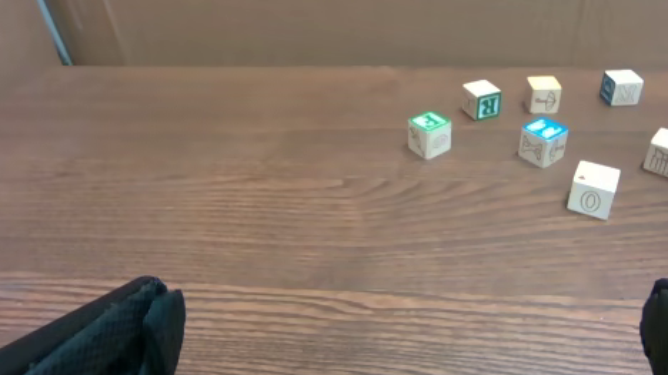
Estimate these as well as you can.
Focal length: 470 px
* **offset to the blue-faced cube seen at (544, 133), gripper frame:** Right: 129 millimetres, down: 99 millimetres, forward: 294 millimetres
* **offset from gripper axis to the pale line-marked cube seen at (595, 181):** Right: 149 millimetres, down: 107 millimetres
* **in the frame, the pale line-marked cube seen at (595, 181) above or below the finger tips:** Above
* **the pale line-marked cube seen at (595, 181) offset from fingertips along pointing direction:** 226 millimetres
